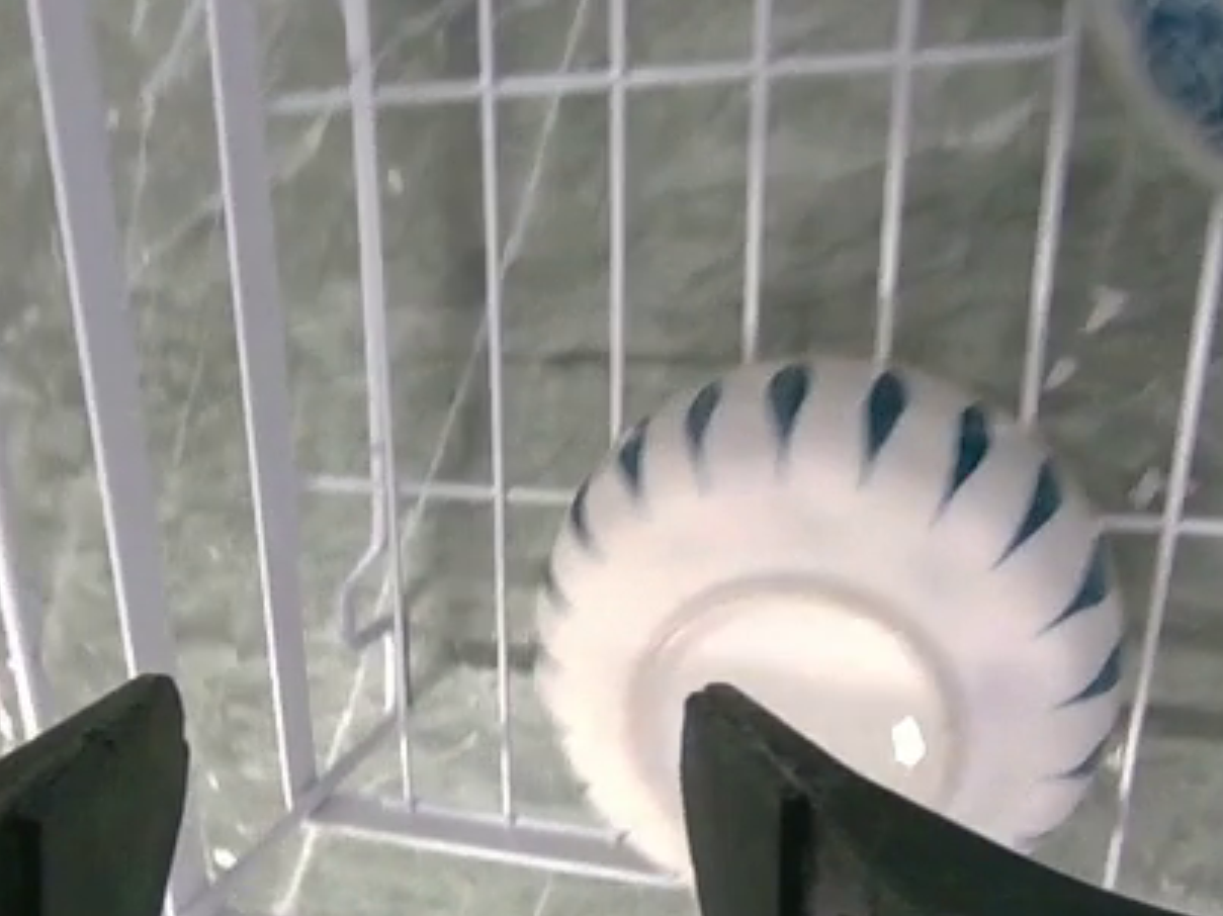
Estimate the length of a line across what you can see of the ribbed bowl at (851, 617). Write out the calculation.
Real size ≈ 10.1 cm
Edges: (538, 641), (1115, 583)
Size in the image = √((1115 − 538)² + (641 − 583)²) = 580 px
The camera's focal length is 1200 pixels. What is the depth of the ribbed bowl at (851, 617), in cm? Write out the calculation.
Depth = focal length × real size ÷ size in the image = 1200 × 10.1 ÷ 580 = 20.9 cm
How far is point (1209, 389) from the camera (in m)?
0.249
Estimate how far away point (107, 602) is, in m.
0.377
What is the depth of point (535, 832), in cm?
34.2
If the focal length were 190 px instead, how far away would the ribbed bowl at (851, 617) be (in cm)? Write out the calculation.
Depth = focal length × real size ÷ size in the image = 190 × 10.1 ÷ 580 = 3.3 cm
